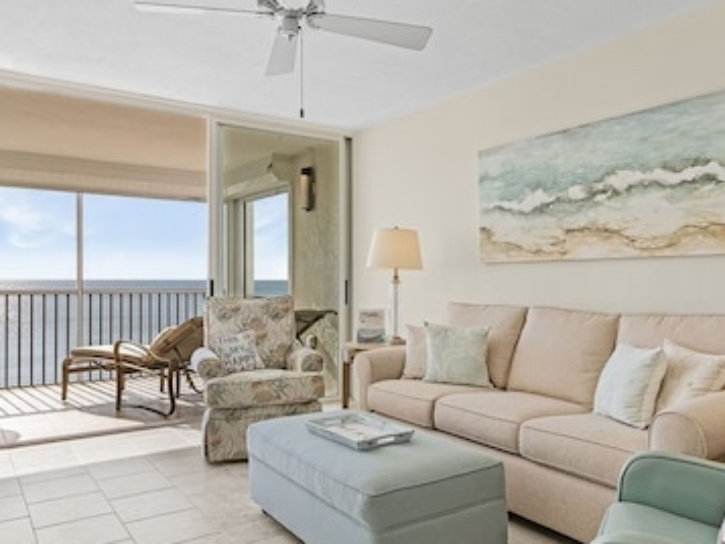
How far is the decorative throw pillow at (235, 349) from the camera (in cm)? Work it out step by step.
Edges: (216, 357), (258, 348)
True size ≈ 29.0 cm
Size in pixels = √((258 − 216)² + (357 − 348)²) = 43 px
Focal length ≈ 610 px
Depth = focal length × true size ÷ size in pixels = 610 × 29.0 ÷ 43 = 411.4 cm
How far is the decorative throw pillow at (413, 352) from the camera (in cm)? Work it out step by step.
Edges: (416, 325), (414, 379)
True size ≈ 34.2 cm
Size in pixels = √((416 − 414)² + (379 − 325)²) = 54 px
Depth = focal length × true size ÷ size in pixels = 610 × 34.2 ÷ 54 = 386.3 cm
